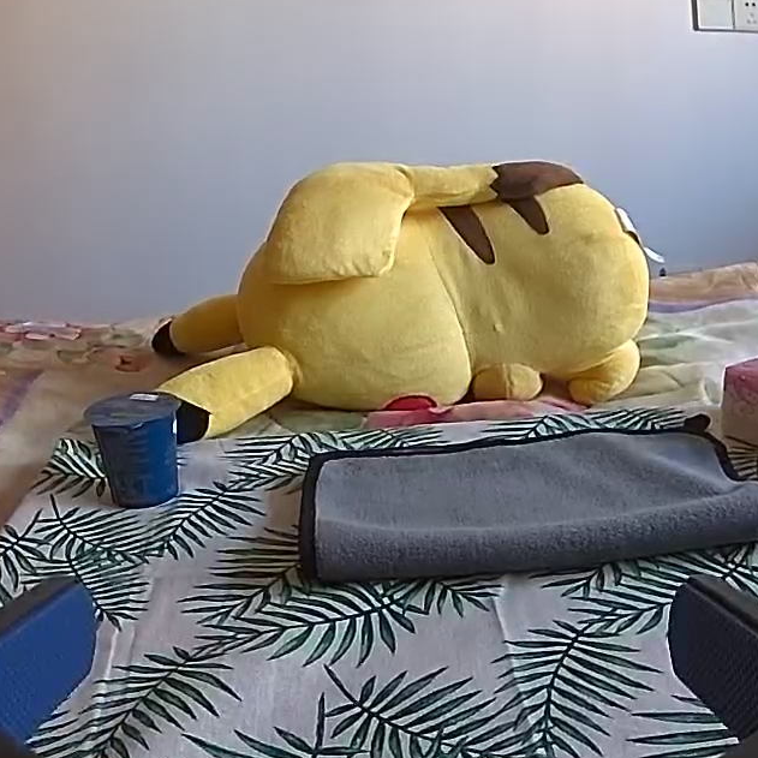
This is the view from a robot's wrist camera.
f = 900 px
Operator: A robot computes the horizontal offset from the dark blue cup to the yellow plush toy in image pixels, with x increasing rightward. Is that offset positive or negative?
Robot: positive
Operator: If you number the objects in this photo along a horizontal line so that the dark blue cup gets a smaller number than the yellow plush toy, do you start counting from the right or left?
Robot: left
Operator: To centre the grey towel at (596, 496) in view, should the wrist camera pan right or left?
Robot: right
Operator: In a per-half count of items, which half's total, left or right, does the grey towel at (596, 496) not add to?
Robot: left
